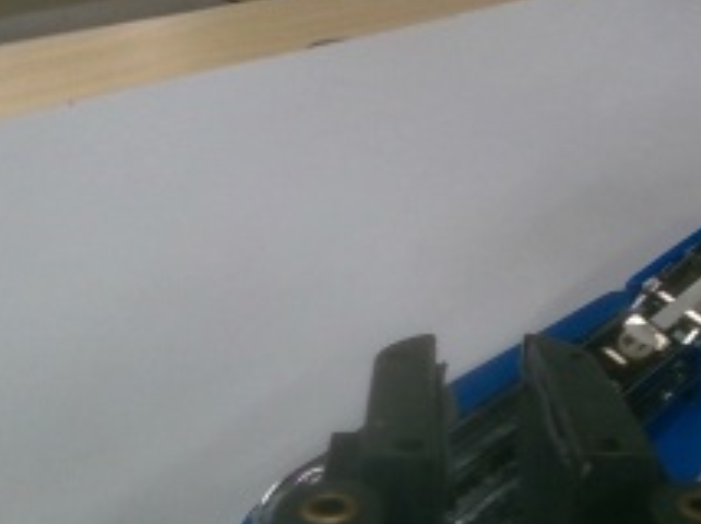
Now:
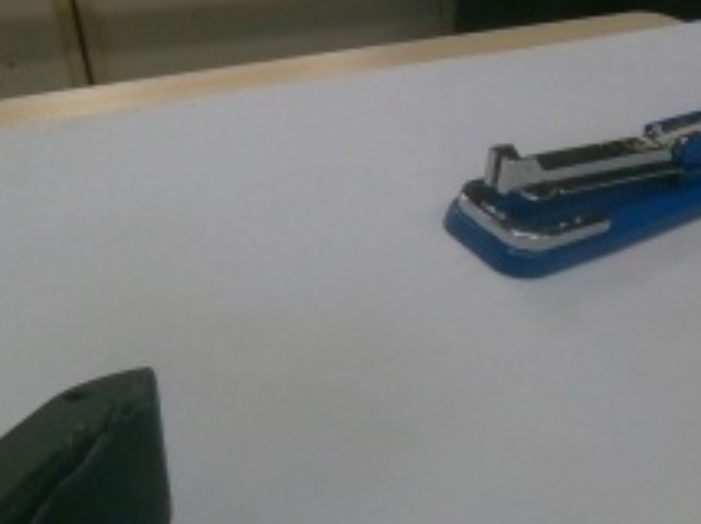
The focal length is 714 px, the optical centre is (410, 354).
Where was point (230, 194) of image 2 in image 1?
out of view
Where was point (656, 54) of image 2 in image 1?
[559, 42]
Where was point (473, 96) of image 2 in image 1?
[286, 151]
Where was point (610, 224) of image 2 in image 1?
out of view
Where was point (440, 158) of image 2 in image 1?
[224, 336]
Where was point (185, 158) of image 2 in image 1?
out of view
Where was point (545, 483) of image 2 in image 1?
out of view
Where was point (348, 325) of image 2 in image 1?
out of view
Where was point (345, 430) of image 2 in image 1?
out of view
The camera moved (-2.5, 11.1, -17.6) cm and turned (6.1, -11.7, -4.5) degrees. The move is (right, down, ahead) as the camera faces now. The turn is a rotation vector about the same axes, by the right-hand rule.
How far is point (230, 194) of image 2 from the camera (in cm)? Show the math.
Same point in image 1: out of view, so can't triangulate
Estimated depth ≈ 31.6 cm
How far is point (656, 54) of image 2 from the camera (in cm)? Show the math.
Same point in image 1: (559, 42)
Lens distortion: small
With the camera's turn undone = (559, 42) rotated by (-6.1, 11.7, 4.5) degrees = (733, 130)
Disparity in x = 733 - 656 = 77 px
Pixels from centre = 733 - 410 = 323 px
Depth = (focal length * move right - pixels from centre * move ahead) / disparity = (714 * (-2.5) - 323 * (-17.6)) / 77 = (-1785 - (-5684.8)) / 77 = 3899.8 / 77 = 50.6 cm
